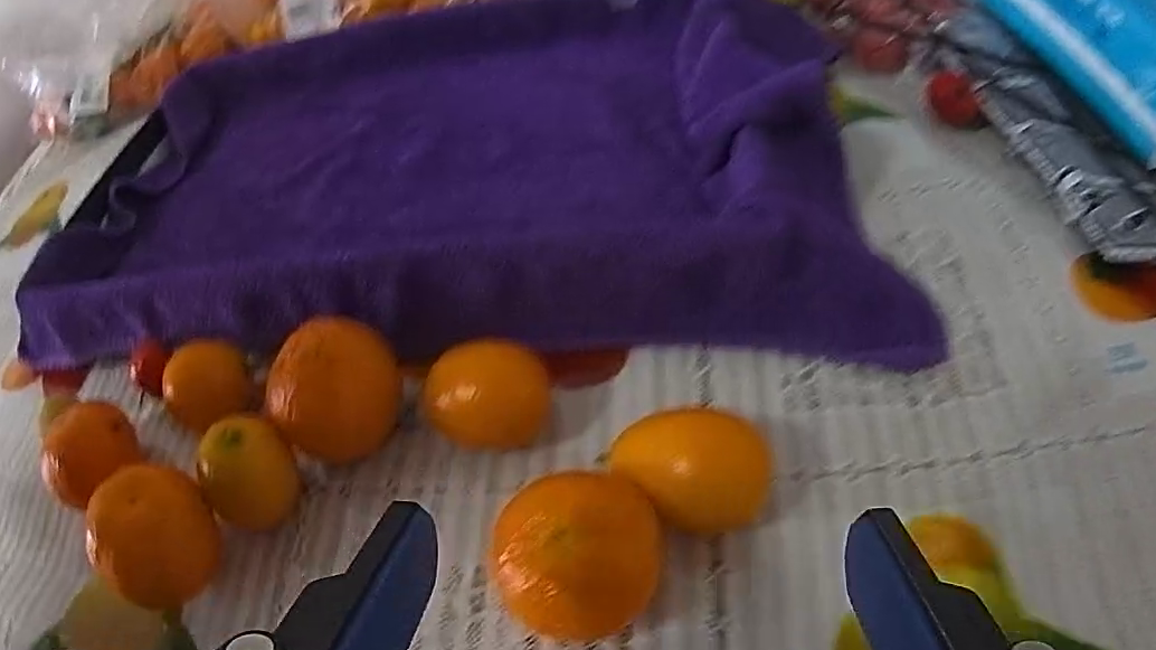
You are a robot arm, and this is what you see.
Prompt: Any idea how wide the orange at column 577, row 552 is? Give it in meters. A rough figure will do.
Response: Maybe 0.04 meters.

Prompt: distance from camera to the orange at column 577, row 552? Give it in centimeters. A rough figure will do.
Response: It's about 15 centimeters away.

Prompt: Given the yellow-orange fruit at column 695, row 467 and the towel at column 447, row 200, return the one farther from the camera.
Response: Probably the towel.

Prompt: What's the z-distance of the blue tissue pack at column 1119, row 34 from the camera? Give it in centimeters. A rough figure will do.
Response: I'd estimate 23 centimeters.

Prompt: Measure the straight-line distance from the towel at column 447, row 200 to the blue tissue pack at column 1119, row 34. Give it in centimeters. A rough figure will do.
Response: Around 31 centimeters.

